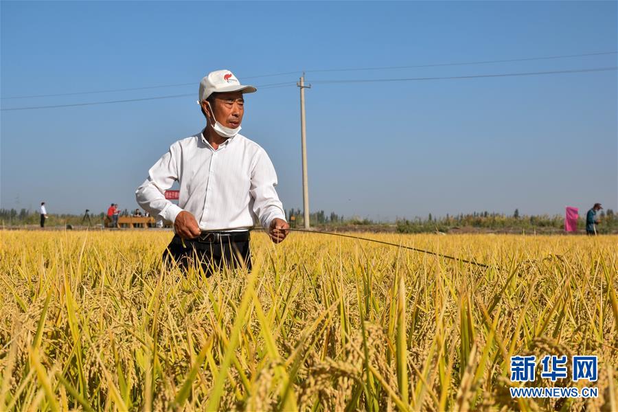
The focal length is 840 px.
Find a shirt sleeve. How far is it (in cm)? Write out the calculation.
Position in the image: (265, 191)
Endpoints: (260, 150), (267, 231)
Apparent span = √((267 − 260)² + (231 − 150)²) = 81 px
Physical span ≈ 38.9 cm
Depth = focal length × physical span ÷ apparent span = 840 × 38.9 ÷ 81 = 403.4 cm
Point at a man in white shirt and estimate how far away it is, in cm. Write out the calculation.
Position in the image: (216, 184)
Endpoints: (211, 273), (223, 70)
Apparent span = √((223 − 211)² + (273 − 70)²) = 203 px
Physical span ≈ 97.0 cm
Depth = focal length × physical span ÷ apparent span = 840 × 97.0 ÷ 203 = 401.4 cm
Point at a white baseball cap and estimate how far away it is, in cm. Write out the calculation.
Position in the image: (222, 84)
Endpoints: (200, 85), (256, 88)
Apparent span = √((256 − 200)² + (88 − 85)²) = 56 px
Physical span ≈ 26.2 cm
Depth = focal length × physical span ÷ apparent span = 840 × 26.2 ÷ 56 = 393.0 cm
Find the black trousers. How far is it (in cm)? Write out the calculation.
Position in the image: (208, 255)
Endpoints: (163, 254), (250, 255)
Apparent span = √((250 − 163)² + (255 − 254)²) = 87 px
Physical span ≈ 41.3 cm
Depth = focal length × physical span ÷ apparent span = 840 × 41.3 ÷ 87 = 398.8 cm
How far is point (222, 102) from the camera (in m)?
3.900
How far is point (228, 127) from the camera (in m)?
3.954
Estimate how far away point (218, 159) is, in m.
4.009
